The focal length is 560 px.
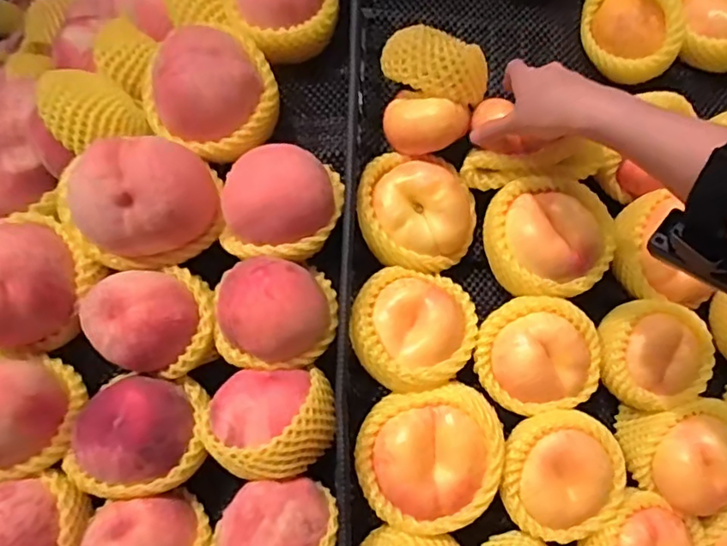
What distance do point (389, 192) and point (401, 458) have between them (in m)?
0.211

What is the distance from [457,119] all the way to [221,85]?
0.192m

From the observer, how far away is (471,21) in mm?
550

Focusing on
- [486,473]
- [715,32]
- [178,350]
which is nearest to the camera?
[486,473]

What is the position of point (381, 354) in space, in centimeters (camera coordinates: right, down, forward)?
(1.6, 6.4, 43.9)

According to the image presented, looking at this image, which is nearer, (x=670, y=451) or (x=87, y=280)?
(x=670, y=451)

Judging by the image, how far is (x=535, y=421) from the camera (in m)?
0.434

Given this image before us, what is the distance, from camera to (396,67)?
46.2cm

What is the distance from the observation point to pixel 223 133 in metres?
0.496

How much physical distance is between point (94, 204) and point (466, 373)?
12.26 inches

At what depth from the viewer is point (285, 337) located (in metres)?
0.431

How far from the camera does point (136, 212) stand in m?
0.450

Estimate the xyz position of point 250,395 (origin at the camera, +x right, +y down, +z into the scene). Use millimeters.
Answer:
(-82, 93, 438)

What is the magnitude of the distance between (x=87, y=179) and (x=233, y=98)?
0.126 m

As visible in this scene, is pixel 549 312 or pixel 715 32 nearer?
pixel 549 312

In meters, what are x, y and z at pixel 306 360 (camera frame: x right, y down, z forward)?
(-0.042, 0.071, 0.461)

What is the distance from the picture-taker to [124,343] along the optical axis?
0.444m

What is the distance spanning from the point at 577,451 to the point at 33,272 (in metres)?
0.430

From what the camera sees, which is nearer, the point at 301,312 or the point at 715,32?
the point at 301,312

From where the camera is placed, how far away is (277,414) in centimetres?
43.3

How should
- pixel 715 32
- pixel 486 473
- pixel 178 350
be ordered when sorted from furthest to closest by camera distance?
pixel 715 32
pixel 178 350
pixel 486 473

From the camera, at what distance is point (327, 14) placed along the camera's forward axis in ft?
1.705

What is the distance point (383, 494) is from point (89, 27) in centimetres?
57.4
